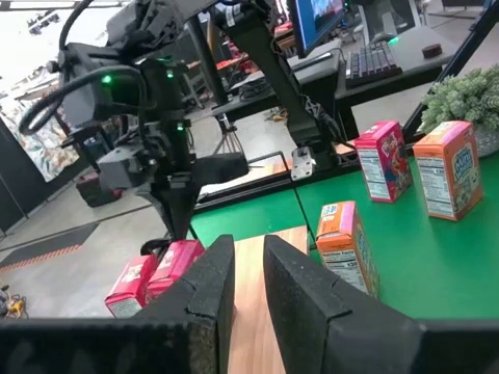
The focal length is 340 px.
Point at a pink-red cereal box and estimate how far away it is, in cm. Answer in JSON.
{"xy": [379, 143], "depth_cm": 54.1}
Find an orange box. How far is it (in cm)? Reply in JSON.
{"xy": [445, 151], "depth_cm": 43.7}
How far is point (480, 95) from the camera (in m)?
0.54
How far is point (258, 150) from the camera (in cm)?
346.7
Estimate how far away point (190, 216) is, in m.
0.42
